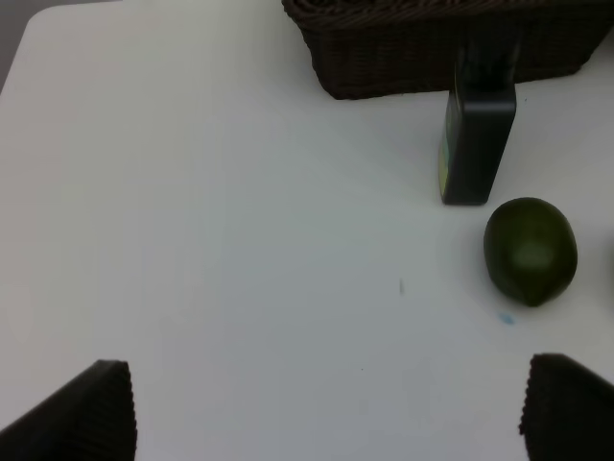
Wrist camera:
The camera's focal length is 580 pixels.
Please determine how far apart the dark green bottle near (479, 134) and the green fruit near (530, 249) are. In inches, please.
Answer:
Around 3.2 in, point to point.
What's the extra depth of the dark basket near (432, 48) beyond the green fruit near (530, 249) (inches)?
Answer:
3.9 in farther.
Give the depth of the dark green bottle near (479, 134) relative to the camera. In inches, please.
Answer:
About 15.0 in from the camera.
The surface at (74, 230) is how far from the camera (inches)?
Answer:
I'd say 17.5 in.
In the actual world, the dark basket near (432, 48) is how far from the surface at (531, 238) (inches)?
Answer:
Around 7.2 in, point to point.
I want to know how far the surface at (596, 274) is from the surface at (322, 157). In inches, please.
Answer:
Close to 8.7 in.
